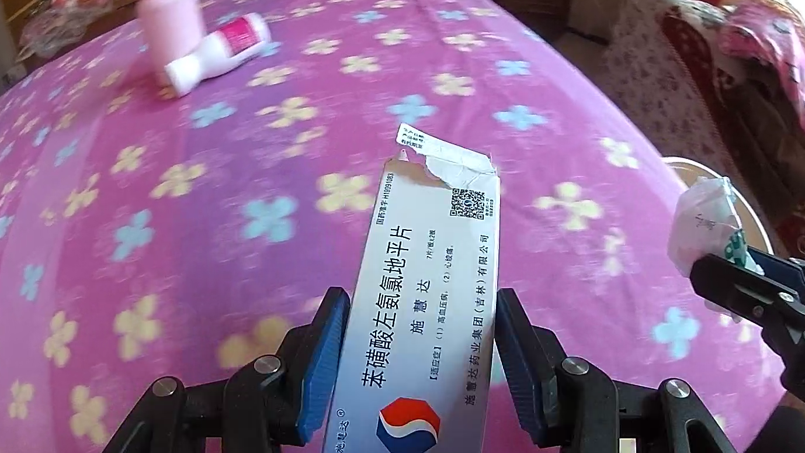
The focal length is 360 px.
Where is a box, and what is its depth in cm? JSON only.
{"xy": [407, 411], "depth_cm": 9.1}
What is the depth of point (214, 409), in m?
0.064
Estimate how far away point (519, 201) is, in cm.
24.3
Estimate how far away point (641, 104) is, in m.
0.824
